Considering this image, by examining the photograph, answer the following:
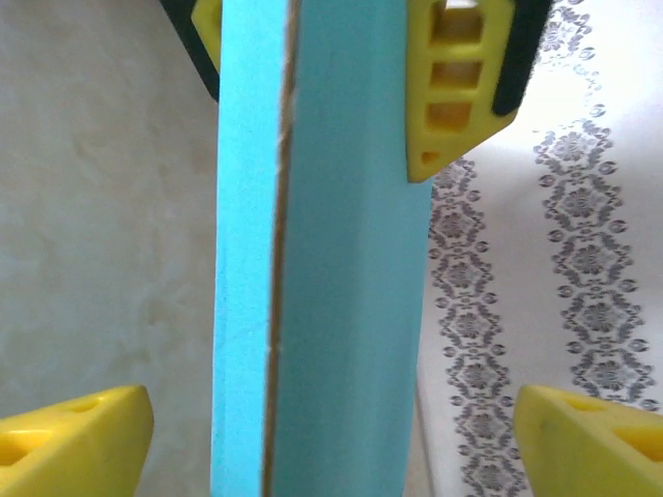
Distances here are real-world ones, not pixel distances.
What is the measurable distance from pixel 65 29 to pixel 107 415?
194 millimetres

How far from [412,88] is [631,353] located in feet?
1.449

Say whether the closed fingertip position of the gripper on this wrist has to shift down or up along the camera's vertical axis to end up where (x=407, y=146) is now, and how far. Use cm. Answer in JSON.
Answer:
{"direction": "up", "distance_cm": 6.3}

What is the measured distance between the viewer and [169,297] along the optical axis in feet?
0.706

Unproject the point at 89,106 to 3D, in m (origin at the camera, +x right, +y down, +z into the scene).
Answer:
(-0.116, -0.070, 0.193)

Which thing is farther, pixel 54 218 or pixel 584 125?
pixel 584 125

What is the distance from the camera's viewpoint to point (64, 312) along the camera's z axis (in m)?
0.170

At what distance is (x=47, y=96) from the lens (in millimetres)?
177

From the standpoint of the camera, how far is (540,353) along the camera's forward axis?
44.3 cm

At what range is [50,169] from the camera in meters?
0.174

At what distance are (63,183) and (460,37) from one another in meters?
0.174

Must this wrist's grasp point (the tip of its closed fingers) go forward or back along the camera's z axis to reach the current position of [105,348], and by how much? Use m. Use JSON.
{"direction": "forward", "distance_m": 0.089}

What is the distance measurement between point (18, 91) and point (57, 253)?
6.9 centimetres

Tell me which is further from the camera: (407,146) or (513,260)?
(513,260)

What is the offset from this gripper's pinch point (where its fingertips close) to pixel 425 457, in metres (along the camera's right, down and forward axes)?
(0.112, 0.211, 0.395)

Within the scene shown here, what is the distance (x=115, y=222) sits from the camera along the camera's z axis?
0.196 m

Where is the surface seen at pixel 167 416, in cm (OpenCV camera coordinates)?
(-8.3, 8.2, 20.4)

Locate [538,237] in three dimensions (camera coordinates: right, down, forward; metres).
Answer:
(0.224, -0.017, 0.440)

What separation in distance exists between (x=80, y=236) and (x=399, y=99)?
0.159 meters

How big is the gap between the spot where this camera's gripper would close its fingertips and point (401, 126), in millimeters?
67

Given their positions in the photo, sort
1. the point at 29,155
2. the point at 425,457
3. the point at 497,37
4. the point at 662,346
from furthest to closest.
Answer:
1. the point at 425,457
2. the point at 662,346
3. the point at 29,155
4. the point at 497,37

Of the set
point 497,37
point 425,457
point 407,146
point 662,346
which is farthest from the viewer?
point 425,457

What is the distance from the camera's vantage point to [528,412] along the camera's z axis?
88 millimetres

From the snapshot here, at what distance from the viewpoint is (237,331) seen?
62mm

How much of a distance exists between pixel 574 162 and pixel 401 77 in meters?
0.415

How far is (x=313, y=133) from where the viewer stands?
0.060 metres
